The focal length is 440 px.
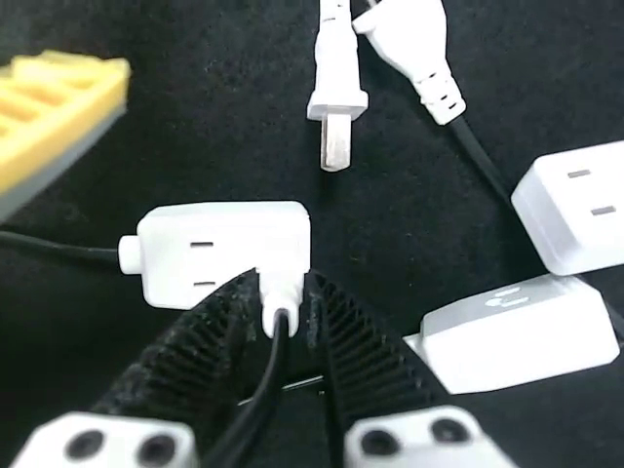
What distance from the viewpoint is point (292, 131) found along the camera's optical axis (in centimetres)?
13.2

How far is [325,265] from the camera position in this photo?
0.472 feet

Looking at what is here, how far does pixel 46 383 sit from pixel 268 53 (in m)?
0.135

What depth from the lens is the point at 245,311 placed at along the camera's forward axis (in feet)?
0.369

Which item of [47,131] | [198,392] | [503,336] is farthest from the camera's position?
[503,336]

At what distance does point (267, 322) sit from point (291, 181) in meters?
0.043

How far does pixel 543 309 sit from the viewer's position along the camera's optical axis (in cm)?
11.8

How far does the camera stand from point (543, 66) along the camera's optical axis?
0.127 m

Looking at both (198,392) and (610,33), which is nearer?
(198,392)

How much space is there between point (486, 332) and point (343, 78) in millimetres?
78

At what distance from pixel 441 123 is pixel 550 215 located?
3.9 cm

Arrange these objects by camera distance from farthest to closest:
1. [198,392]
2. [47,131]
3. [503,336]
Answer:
[503,336], [198,392], [47,131]

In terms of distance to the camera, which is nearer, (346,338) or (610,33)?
(346,338)

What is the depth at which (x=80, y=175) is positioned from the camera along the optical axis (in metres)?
0.135

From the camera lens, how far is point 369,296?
0.483 feet

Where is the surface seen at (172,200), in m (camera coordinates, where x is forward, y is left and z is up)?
(0.138, 0.042, 0.008)

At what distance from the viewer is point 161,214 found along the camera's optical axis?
0.406 feet

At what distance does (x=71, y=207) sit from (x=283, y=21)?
0.279 feet

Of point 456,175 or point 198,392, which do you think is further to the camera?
point 456,175

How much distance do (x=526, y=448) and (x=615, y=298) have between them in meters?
0.064

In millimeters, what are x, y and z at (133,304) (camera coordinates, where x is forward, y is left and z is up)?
(148, 58, -26)

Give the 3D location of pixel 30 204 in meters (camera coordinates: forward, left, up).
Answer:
(0.138, 0.085, 0.007)

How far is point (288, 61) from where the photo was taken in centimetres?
12.6
